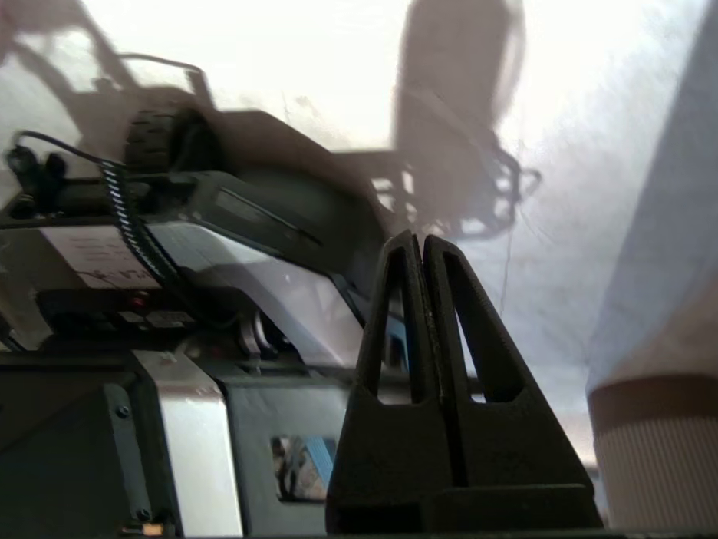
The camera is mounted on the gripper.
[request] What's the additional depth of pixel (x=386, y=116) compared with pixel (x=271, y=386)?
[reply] 27.2 cm.
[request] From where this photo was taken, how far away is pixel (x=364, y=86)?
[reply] I'd estimate 61.1 cm.
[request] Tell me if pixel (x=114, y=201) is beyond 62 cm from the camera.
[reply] nope
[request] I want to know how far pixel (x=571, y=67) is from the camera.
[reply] The depth is 55.5 cm.
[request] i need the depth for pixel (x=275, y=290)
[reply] I'd estimate 51.6 cm.
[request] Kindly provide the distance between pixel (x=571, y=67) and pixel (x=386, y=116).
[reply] 22.5 cm or so.
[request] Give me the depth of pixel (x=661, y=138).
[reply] 59.7 cm, roughly.
